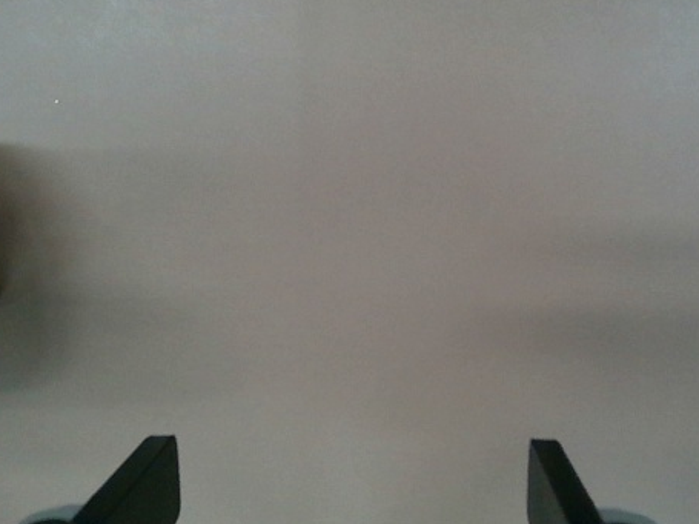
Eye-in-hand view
lens-to-point x=613, y=194 distance	529 mm.
lens-to-point x=36, y=186 distance	583 mm.
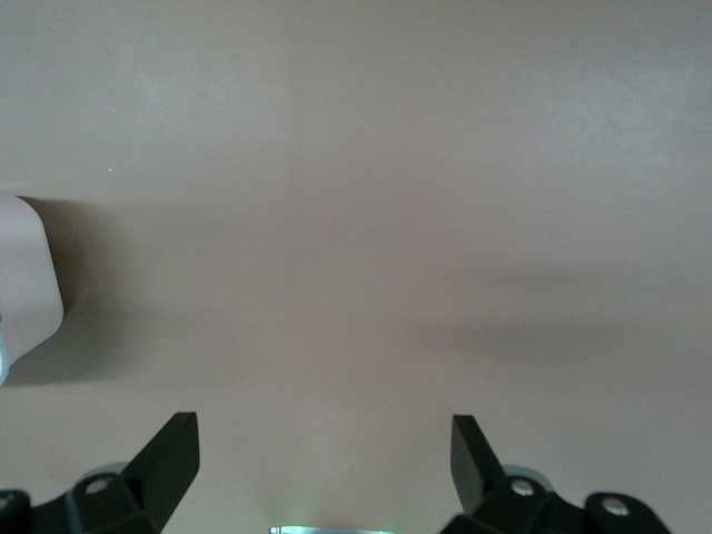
lens-to-box wall seen at x=28, y=289 distance	499 mm.
lens-to-point x=452, y=136 distance	521 mm.
